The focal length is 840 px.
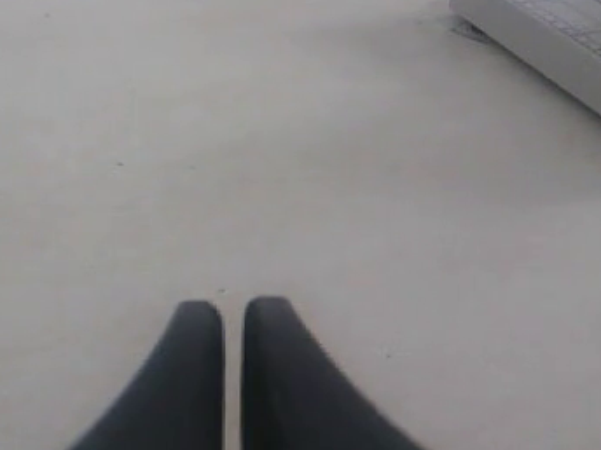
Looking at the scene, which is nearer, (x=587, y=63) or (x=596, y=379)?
(x=596, y=379)

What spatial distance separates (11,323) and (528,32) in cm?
36.8

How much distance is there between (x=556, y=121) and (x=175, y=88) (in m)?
0.231

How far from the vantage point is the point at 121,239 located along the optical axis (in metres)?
0.404

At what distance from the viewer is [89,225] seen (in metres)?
0.410

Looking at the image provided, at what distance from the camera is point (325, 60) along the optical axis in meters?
0.561

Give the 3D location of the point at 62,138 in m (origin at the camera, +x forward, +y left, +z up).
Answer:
(0.467, 0.136, 0.049)

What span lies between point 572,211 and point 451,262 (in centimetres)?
8.0

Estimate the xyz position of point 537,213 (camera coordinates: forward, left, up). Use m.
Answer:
(0.443, -0.119, 0.006)

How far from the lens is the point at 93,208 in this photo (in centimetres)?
42.1

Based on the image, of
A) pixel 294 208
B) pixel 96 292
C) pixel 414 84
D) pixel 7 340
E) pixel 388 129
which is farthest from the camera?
pixel 414 84

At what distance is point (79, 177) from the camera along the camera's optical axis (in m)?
0.440

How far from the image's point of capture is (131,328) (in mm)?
360

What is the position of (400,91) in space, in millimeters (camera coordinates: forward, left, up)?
(533, -63, 84)

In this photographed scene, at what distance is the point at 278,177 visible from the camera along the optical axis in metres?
0.452

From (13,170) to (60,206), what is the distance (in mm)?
44

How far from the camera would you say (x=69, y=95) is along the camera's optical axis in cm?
50.5

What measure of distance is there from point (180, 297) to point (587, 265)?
0.631ft

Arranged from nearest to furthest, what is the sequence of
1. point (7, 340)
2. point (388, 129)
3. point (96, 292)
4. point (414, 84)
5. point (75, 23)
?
point (7, 340), point (96, 292), point (388, 129), point (414, 84), point (75, 23)

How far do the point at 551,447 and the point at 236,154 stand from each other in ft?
0.730

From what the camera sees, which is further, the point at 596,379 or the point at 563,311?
the point at 563,311

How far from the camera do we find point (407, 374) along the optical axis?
353mm
